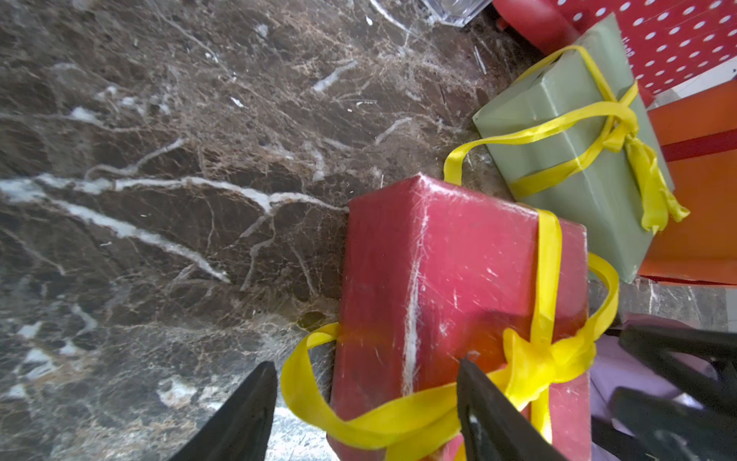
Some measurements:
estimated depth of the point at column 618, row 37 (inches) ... 8.6
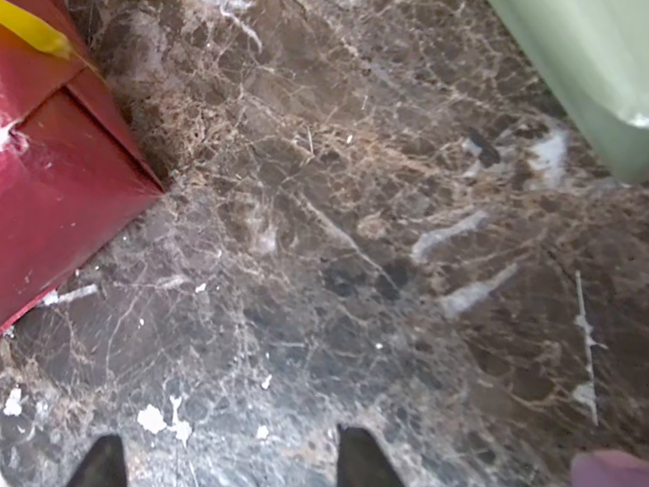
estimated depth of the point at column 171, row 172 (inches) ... 8.0
